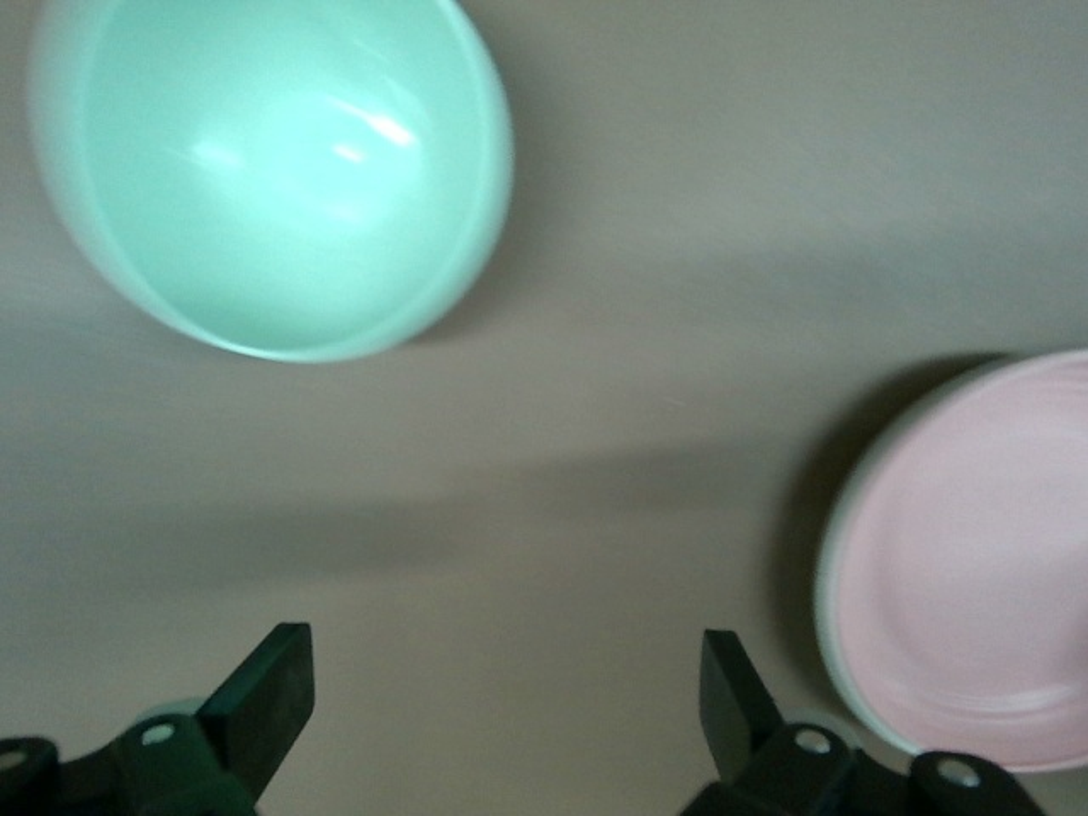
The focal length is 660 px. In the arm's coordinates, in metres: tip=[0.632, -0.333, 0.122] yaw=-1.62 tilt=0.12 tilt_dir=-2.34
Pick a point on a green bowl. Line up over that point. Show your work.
Green bowl: pixel (271, 170)
Going straight down, the gripper lands at: (498, 513)
Gap right in the picture ~ -0.079 m
Gap up in the picture ~ 0.139 m
Picture right, in the arm's axes = (cos(yaw), sin(yaw)) = (cos(-1.62), sin(-1.62)) = (-0.049, -0.999)
Picture up, in the arm's axes = (-sin(yaw), cos(yaw)) = (0.999, -0.049)
Move = gap right * picture right + gap up * picture up = -0.079 * (-0.049, -0.999) + 0.139 * (0.999, -0.049) = (0.143, 0.072) m
Goal = tip + move = (0.632, -0.333) + (0.143, 0.072) = (0.775, -0.261) m
Length of the move = sqrt(0.143**2 + 0.072**2) = 0.160 m
Lined up already (within 0.02 m)? 0.160 >= 0.02, so no
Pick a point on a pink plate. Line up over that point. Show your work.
Pink plate: pixel (971, 561)
Going straight down, the gripper lands at: (498, 513)
Gap right in the picture ~ 0.212 m
Gap up in the picture ~ -0.031 m
Picture right, in the arm's axes = (cos(yaw), sin(yaw)) = (cos(-1.62), sin(-1.62)) = (-0.049, -0.999)
Picture up, in the arm's axes = (-sin(yaw), cos(yaw)) = (0.999, -0.049)
Move = gap right * picture right + gap up * picture up = 0.212 * (-0.049, -0.999) + (-0.031) * (0.999, -0.049) = (-0.041, -0.210) m
Goal = tip + move = (0.632, -0.333) + (-0.041, -0.210) = (0.591, -0.543) m
Length of the move = sqrt((-0.041)**2 + (-0.210)**2) = 0.214 m
Lined up already (within 0.02 m)? 0.214 >= 0.02, so no
